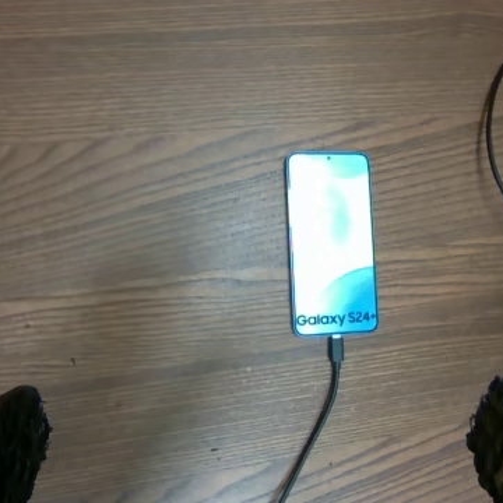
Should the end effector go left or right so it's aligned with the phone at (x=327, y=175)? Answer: Right.
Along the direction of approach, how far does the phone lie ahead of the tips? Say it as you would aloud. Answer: Thirty-two centimetres.
